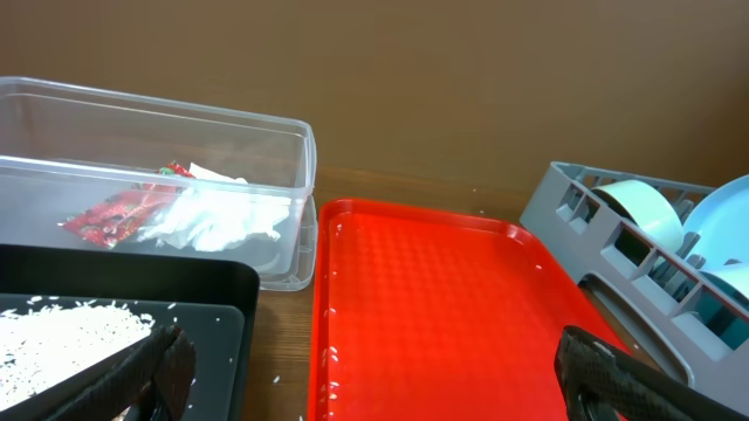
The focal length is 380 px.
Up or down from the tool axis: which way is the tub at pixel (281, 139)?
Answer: For pointing at the tub at pixel (281, 139), the required vertical shift in gripper coordinates is down.
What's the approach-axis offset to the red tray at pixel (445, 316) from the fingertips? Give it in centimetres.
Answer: 21 centimetres more.
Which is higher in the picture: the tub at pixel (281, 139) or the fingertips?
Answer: In the picture, the tub at pixel (281, 139) appears higher than the fingertips.
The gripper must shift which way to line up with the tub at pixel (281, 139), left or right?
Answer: I'd say left.
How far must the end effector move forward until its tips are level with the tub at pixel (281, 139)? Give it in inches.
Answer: Approx. 15 inches.
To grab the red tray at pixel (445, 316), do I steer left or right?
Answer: Should be right.
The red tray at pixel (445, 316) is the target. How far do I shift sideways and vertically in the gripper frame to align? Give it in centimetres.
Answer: It's 7 centimetres to the right and 18 centimetres down.
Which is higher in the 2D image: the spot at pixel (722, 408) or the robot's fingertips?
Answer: The robot's fingertips are higher in the 2D image.
